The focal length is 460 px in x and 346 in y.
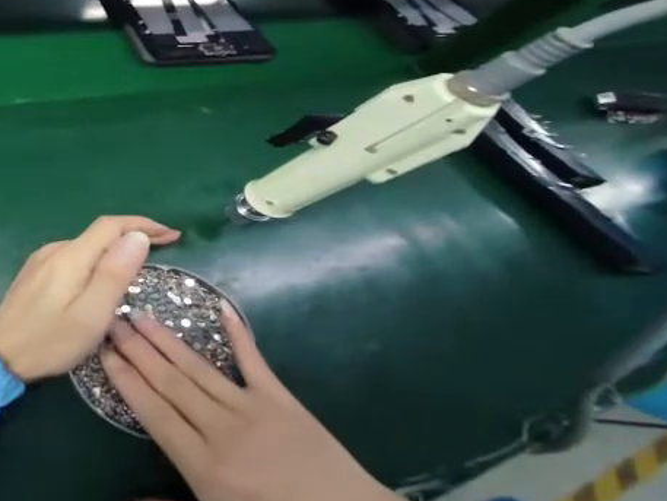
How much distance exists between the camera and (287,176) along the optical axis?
296mm

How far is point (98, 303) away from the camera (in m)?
0.220

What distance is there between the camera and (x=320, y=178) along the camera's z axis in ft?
0.946

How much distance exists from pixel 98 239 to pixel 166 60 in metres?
0.288

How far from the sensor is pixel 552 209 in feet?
1.935

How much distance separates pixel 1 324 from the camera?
0.211 meters

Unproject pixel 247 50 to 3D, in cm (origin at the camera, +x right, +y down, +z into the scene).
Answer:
(-6.0, -26.7, 47.4)

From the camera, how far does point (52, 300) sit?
21.5cm

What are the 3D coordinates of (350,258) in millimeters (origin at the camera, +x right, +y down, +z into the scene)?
(12, 7, 430)

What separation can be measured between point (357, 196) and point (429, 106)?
0.804ft

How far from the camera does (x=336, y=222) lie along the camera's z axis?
441 mm

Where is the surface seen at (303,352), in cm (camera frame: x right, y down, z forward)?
(-2.2, 8.6, 36.7)

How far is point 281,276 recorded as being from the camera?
384 millimetres

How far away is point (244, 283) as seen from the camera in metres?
0.365
